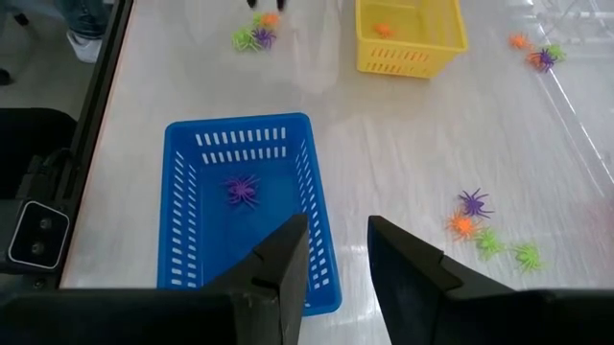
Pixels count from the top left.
Prompt: Should the gripper be moved down or up in the picture so that it moves away from the blue basket located at 183,241?
Response: up

Prompt: To head to the purple spider, should the blue basket located at 183,241 move down or up in the image?
Response: up

Prompt: Quick check: is the purple spider on the right side of the gripper?
Response: no

Prompt: The blue basket located at 183,241 to the right of fingertips?
Response: no

Prompt: After the gripper moves 20 cm in its pointing direction, are the fingertips short of the point level with the blue basket located at 183,241?
Response: no

